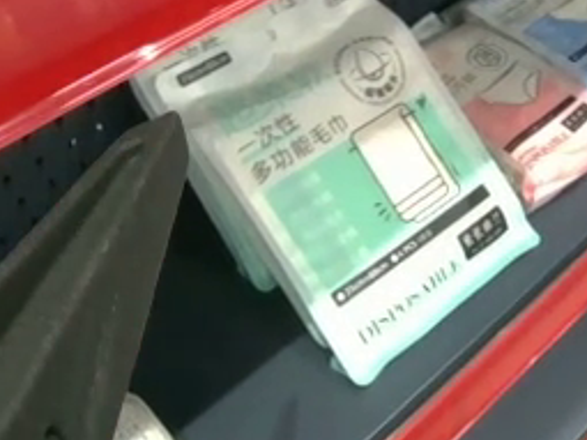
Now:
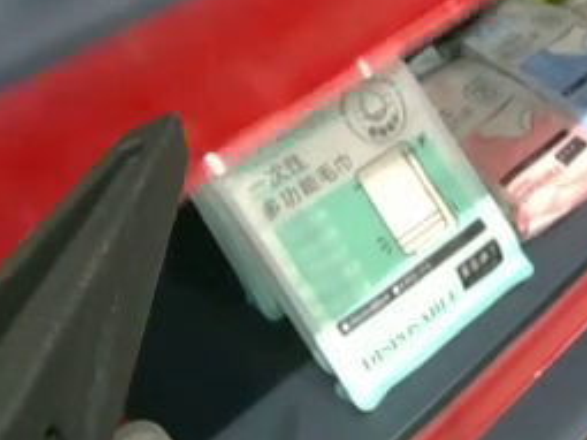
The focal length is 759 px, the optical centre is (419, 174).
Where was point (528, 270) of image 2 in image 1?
[534, 240]
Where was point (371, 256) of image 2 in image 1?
[368, 222]
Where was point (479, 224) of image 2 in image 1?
[482, 191]
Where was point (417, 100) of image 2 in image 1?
[417, 59]
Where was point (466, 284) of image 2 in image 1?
[468, 253]
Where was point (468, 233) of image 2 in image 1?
[470, 200]
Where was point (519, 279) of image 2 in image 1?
[524, 249]
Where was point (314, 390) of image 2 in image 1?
[307, 363]
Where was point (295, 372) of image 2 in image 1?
[288, 345]
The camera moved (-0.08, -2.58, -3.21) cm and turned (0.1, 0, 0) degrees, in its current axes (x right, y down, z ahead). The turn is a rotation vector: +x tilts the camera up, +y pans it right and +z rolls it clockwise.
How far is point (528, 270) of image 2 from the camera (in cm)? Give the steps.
In image 1: (534, 240)
Lens distortion: small
Corrected for the turn = (534, 240) rotated by (-0.1, 0, 0) degrees = (534, 241)
Parallax in y = 241 - 270 = -29 px
Pixels from centre = 241 - 174 = 67 px
Depth = (focal length * move down - pixels from centre * move ahead) / parallax = (759 * (-2.58) - 67 * (-3.21)) / (-29) = (-1958.22 - (-215.07)) / (-29) = -1743.15 / (-29) = 60.1 cm
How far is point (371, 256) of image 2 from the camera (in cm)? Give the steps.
In image 1: (368, 222)
Lens distortion: small
Corrected for the turn = (368, 222) rotated by (-0.1, 0, 0) degrees = (368, 223)
Parallax in y = 223 - 256 = -33 px
Pixels from centre = 223 - 174 = 49 px
Depth = (focal length * move down - pixels from centre * move ahead) / parallax = (759 * (-2.58) - 49 * (-3.21)) / (-33) = (-1958.22 - (-157.29)) / (-33) = -1800.93 / (-33) = 54.6 cm
